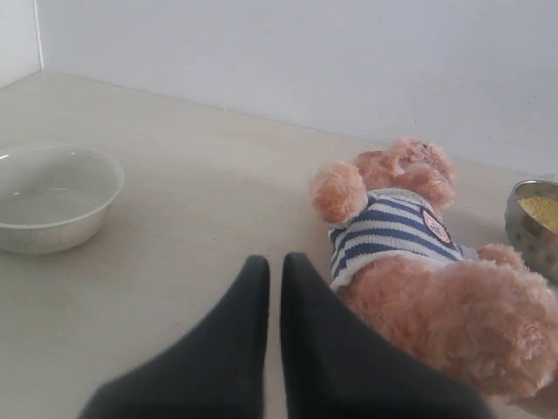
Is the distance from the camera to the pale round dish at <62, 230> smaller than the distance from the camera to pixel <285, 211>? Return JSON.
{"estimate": true}
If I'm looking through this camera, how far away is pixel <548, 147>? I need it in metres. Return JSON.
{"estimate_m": 0.636}
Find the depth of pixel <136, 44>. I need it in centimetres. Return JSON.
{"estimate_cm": 66.1}
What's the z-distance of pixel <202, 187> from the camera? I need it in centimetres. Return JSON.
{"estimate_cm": 49.3}
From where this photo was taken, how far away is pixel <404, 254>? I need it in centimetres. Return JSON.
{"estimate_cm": 29.6}
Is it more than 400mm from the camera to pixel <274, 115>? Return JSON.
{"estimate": true}
